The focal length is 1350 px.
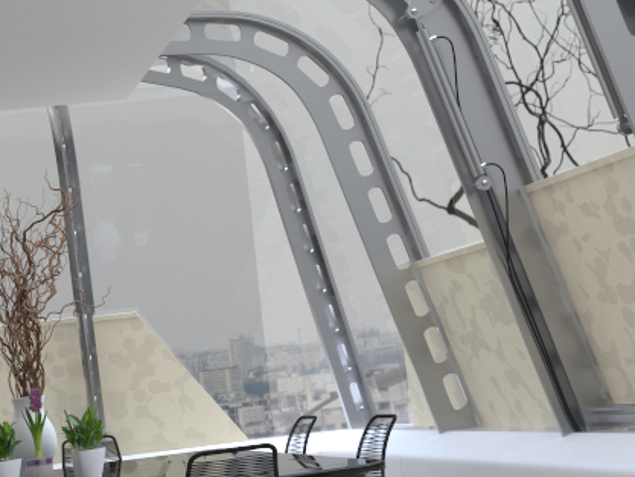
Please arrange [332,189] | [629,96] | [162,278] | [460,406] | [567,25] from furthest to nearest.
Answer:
[162,278], [332,189], [460,406], [567,25], [629,96]

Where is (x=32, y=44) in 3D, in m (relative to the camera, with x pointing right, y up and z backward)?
(-1.40, 0.95, -6.68)

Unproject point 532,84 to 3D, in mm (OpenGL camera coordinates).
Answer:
(983, 704, -6148)

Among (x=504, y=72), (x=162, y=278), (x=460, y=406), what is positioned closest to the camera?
(x=504, y=72)

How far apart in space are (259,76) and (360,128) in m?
1.12

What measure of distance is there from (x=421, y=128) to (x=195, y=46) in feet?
4.61

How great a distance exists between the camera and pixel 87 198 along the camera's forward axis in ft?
30.9

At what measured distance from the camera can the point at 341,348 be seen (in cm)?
974

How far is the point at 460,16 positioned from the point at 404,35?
11.3 inches

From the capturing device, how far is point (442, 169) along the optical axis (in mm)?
7322

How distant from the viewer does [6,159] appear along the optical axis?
9.28m

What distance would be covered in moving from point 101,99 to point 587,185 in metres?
3.35

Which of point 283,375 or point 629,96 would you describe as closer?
point 629,96

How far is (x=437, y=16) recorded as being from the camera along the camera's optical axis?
21.1 ft

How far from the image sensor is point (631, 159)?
551 cm

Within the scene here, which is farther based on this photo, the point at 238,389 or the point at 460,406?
the point at 238,389

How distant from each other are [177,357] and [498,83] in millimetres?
4065

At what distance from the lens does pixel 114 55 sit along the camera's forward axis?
7058 millimetres

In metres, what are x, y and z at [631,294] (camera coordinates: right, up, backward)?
(1.38, -0.25, -5.90)

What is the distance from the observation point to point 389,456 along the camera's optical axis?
8003mm

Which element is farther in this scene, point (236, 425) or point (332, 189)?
point (236, 425)

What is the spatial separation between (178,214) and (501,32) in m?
3.81

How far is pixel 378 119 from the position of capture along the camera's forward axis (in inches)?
309
